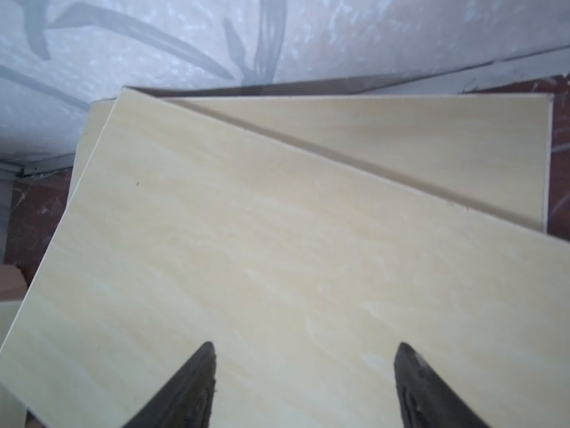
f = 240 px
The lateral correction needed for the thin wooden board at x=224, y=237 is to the left.
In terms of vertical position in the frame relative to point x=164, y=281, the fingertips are further down.
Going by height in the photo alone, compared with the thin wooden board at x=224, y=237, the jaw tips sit lower.
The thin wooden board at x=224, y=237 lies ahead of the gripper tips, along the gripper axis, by 4.6in.
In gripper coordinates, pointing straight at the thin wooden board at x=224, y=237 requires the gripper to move down.
